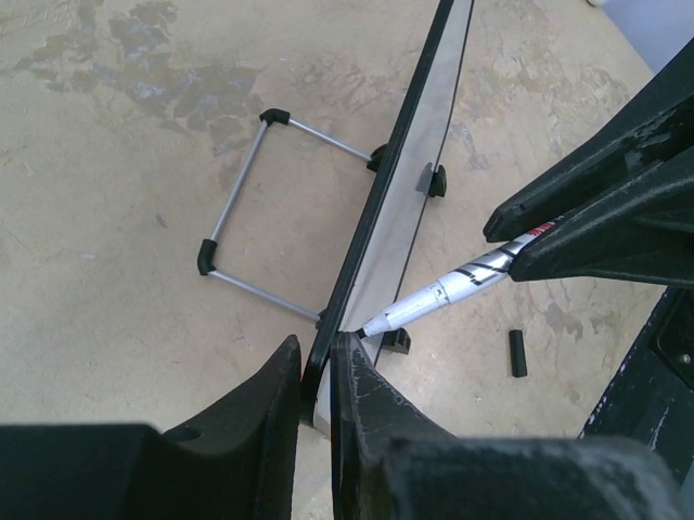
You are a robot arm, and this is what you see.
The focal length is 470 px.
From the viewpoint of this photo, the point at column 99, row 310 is 30.8 centimeters away.
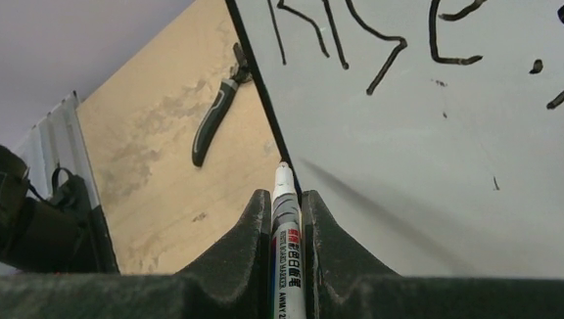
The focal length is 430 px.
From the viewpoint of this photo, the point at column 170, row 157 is 44.4 centimeters away.
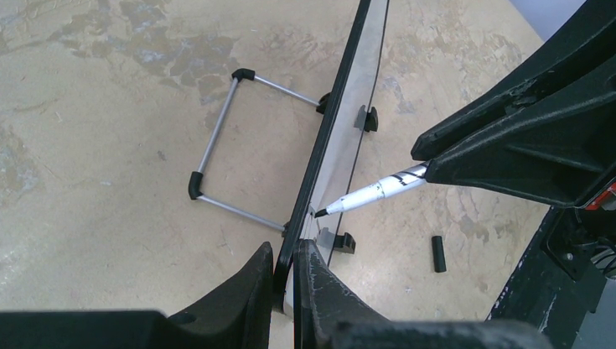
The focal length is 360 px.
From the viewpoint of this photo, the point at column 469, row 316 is 40.2 centimeters away.
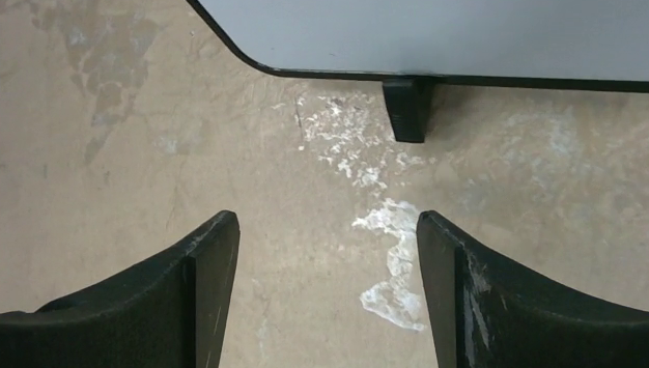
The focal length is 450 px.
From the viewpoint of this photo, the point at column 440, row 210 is 19.9 centimeters away.
